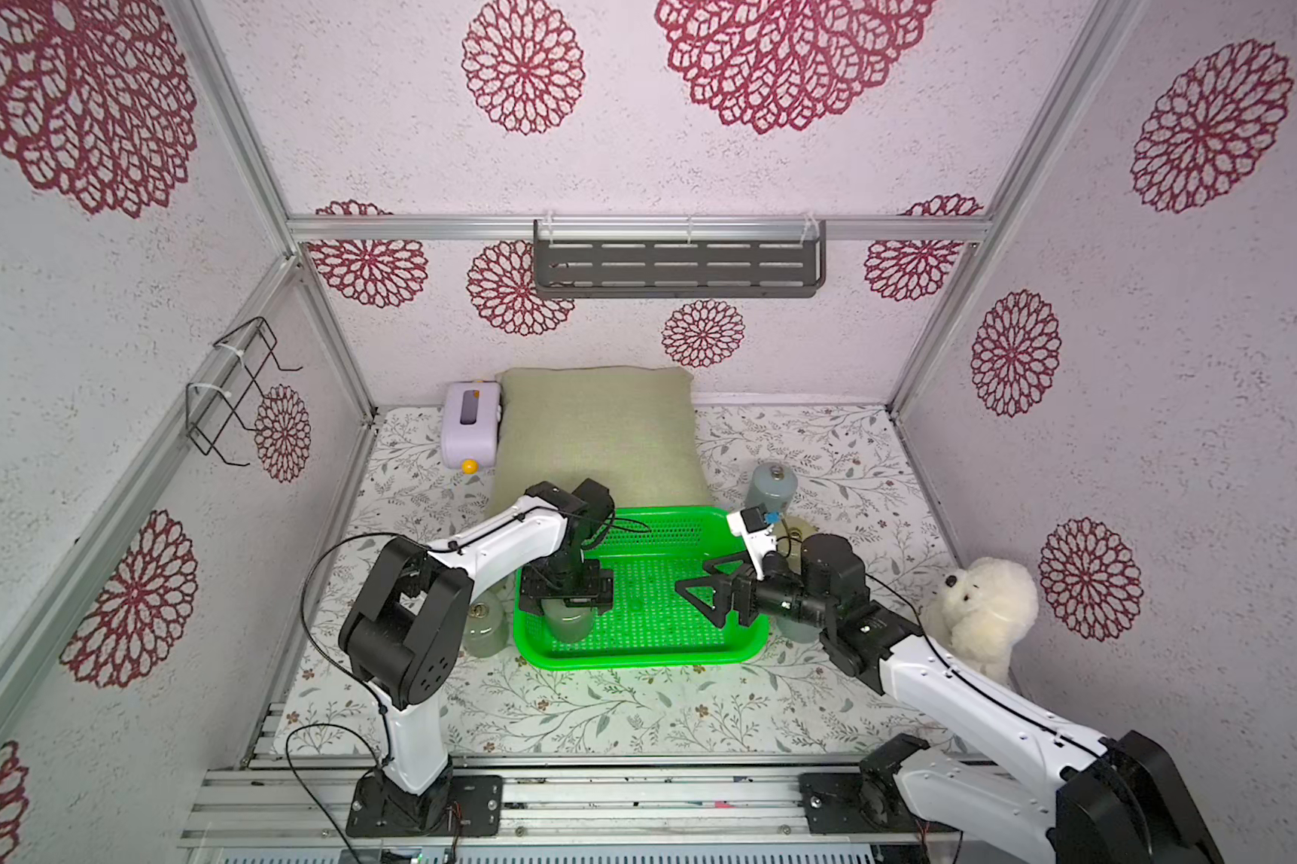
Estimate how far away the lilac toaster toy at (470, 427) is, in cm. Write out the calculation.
True size ≈ 11.6 cm
Endpoints: (440, 427), (500, 427)
Size in the image = 500 − 440 = 60 px
Focal length ≈ 560 px
Depth = focal length × true size ÷ size in the image = 560 × 11.6 ÷ 60 = 108.3 cm
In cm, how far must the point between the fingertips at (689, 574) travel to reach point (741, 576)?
10.5
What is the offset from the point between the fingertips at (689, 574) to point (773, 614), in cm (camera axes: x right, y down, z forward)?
9.4, 3.4, -7.8
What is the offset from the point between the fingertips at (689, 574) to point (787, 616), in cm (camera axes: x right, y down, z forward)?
10.8, 3.3, -9.0
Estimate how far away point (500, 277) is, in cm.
104.3
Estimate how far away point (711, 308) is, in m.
1.11
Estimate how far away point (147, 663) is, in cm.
68.6
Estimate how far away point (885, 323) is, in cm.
113.5
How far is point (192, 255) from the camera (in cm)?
75.8
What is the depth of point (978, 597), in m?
0.75
